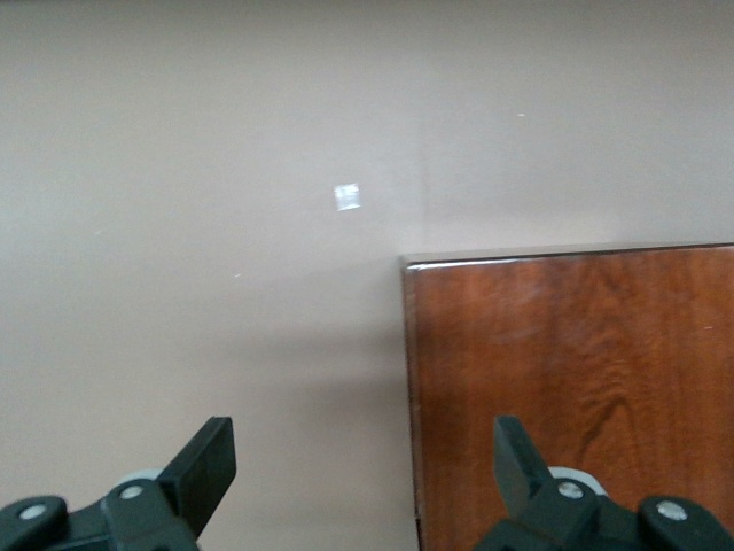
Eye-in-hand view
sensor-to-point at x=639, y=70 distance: 0.525 meters.
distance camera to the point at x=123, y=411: 0.569 meters.
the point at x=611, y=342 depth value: 0.337 meters.
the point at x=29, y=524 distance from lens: 0.096 meters.
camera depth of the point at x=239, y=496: 0.571 meters.
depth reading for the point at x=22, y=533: 0.094 meters.
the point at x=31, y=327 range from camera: 0.565 meters.
